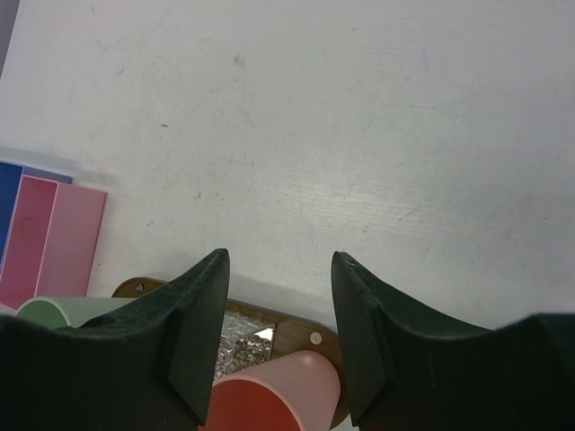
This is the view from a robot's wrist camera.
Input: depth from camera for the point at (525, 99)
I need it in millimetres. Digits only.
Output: 314
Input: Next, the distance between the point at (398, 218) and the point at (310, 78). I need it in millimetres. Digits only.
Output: 184
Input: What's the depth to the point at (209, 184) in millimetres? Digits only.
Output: 429
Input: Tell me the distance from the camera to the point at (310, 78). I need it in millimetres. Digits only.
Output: 395
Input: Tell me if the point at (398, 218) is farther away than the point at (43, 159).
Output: no
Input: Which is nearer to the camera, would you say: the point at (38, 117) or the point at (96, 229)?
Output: point at (96, 229)
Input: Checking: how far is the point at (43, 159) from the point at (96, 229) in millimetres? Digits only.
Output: 175
